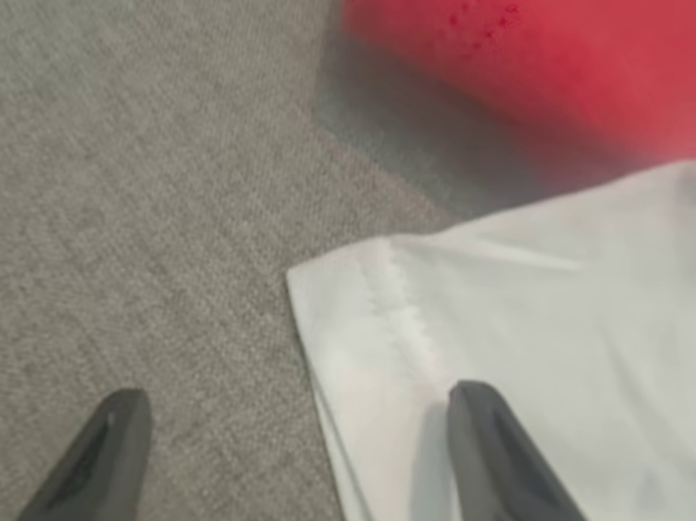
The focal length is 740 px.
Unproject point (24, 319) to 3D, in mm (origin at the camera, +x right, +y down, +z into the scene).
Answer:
(-47, 9, 105)

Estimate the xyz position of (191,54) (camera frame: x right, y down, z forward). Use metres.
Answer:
(-0.028, -0.036, 0.130)

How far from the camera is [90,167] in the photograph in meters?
0.117

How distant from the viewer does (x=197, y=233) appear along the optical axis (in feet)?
0.383

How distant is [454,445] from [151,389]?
4.3 cm

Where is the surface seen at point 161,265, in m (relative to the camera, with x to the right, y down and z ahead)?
(-0.029, 0.001, 0.113)

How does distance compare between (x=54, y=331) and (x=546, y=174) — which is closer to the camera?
(x=54, y=331)

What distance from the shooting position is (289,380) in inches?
4.37

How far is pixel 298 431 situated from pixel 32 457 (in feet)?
0.123

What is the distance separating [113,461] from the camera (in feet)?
0.271

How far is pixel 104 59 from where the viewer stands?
4.93 inches

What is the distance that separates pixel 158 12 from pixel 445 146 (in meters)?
0.057

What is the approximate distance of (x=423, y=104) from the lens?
13.9 cm

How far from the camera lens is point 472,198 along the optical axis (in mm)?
133

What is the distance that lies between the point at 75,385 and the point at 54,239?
0.023 metres

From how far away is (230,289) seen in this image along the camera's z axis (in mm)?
114

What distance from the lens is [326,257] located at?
11.9cm

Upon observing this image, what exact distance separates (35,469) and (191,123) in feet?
0.198
